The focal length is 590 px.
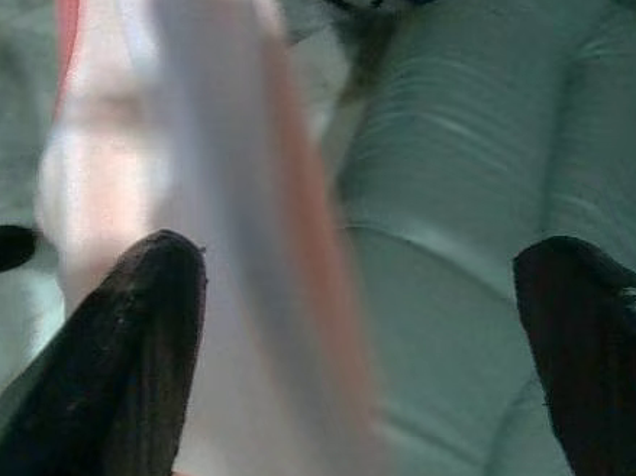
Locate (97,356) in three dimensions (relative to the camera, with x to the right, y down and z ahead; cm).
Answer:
(-2.4, 1.3, 6.4)

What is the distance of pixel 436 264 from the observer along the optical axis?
55.1cm

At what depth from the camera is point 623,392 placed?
0.069m

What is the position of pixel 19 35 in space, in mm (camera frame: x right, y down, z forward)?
(-489, -333, 948)

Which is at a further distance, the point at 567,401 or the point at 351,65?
the point at 351,65

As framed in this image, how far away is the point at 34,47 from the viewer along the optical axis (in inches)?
37.24

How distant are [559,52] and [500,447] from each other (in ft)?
1.712

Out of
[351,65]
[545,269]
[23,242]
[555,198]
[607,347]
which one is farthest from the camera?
[351,65]

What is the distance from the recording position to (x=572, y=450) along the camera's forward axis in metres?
0.082

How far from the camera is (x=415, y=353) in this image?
514 mm

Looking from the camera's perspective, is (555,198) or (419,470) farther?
(555,198)

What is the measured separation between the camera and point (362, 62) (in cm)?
111.3

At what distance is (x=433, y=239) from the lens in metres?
0.556

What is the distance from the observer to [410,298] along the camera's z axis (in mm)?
532

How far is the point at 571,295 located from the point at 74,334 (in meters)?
0.066

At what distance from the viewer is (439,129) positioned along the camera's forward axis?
1.981ft

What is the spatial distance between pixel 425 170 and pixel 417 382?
20.8 centimetres

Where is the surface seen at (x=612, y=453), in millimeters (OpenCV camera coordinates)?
(36, 26, 71)

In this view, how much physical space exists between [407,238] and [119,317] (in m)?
0.496

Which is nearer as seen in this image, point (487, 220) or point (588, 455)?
point (588, 455)

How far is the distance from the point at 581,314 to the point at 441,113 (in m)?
0.560

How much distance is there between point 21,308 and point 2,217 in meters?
0.141

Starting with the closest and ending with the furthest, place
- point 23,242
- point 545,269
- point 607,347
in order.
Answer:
point 607,347 → point 545,269 → point 23,242
